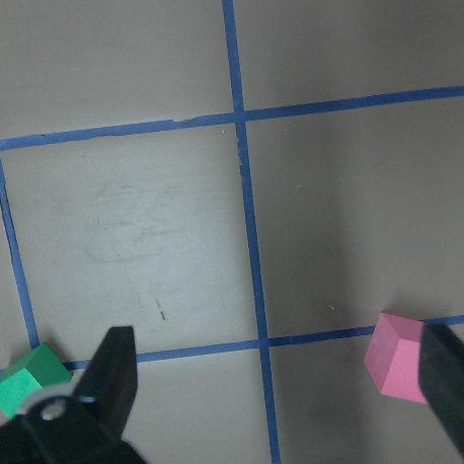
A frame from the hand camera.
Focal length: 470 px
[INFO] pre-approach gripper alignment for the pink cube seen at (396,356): right: 12.6 cm; down: 14.7 cm
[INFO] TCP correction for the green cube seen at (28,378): left: 22.2 cm; down: 17.1 cm
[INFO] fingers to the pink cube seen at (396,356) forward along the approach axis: 26.4 cm
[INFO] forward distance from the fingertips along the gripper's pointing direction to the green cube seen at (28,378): 25.9 cm
